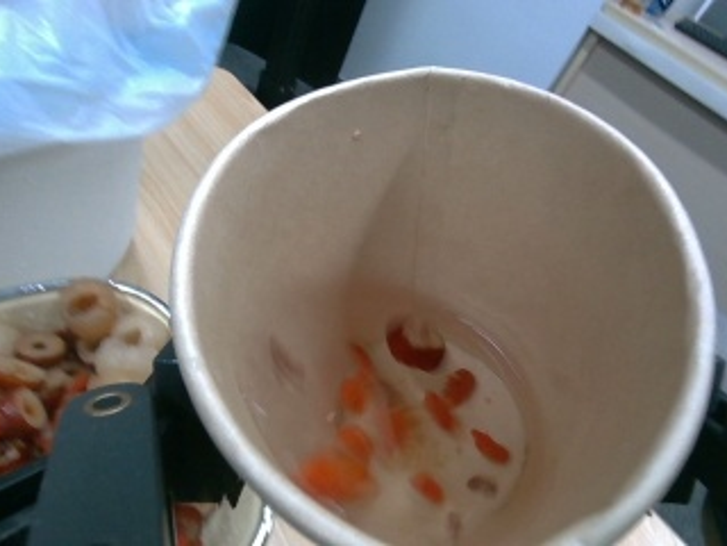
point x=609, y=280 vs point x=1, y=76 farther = point x=1, y=76
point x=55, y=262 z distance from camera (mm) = 282
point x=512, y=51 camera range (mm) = 1383
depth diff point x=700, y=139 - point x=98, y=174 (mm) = 863
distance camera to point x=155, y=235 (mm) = 405
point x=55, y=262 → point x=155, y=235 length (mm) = 125
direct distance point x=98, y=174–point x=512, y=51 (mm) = 1367
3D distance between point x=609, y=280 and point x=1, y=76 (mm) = 187
